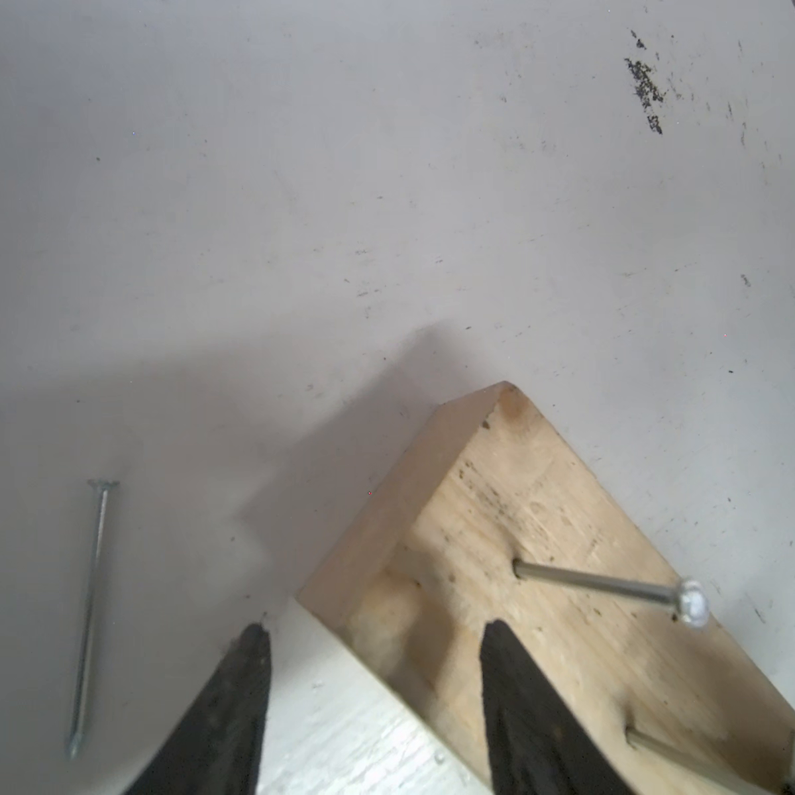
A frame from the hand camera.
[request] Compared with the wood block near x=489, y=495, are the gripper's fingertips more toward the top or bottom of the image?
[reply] Bottom
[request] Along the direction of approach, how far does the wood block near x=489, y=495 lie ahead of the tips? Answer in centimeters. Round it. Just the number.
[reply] 3
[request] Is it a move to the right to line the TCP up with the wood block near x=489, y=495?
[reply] Yes
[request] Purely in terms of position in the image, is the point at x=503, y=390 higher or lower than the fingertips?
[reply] Higher
